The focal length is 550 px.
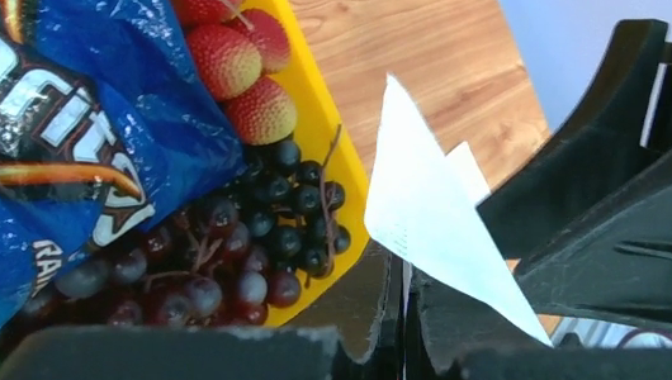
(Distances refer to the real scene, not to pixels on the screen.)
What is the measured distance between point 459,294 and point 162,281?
20.0cm

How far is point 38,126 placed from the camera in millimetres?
187

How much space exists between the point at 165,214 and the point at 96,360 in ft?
0.738

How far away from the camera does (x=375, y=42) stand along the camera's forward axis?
460 mm

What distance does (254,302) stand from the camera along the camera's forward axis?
285mm

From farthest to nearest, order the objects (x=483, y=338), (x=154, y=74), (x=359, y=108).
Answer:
(x=359, y=108) > (x=154, y=74) > (x=483, y=338)

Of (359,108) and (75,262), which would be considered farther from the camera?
(359,108)

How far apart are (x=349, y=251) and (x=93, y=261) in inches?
5.99

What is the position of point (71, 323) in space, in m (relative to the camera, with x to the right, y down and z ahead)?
(-0.104, 0.053, 0.234)

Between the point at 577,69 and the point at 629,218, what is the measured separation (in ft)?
1.858

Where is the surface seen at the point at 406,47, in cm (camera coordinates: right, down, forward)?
(6.4, -12.9, 48.4)

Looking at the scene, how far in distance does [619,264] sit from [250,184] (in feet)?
0.667

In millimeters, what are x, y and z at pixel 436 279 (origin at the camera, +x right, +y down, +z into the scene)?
(18, 16, 98)

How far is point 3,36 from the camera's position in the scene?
18.9cm

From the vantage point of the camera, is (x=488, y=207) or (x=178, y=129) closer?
(x=488, y=207)

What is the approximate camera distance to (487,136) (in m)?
0.542

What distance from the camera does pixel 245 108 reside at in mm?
284

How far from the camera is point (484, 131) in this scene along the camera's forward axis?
542 mm

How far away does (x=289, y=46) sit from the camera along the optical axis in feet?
1.004

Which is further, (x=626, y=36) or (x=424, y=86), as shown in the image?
(x=424, y=86)

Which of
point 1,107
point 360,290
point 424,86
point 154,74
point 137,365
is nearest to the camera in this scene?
point 137,365

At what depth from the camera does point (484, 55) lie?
57.1 centimetres

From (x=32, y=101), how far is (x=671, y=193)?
0.200 meters
